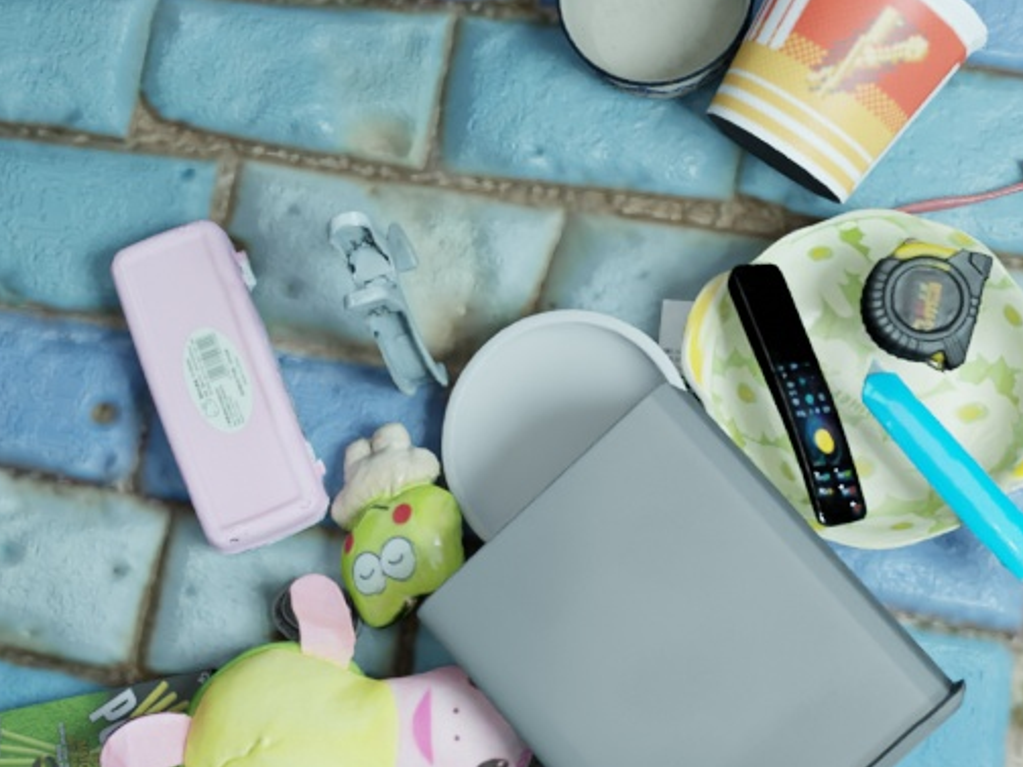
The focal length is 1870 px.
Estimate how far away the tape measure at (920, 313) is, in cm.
100.9
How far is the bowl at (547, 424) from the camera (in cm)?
107.4
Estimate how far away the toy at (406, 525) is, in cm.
107.9
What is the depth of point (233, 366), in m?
1.096
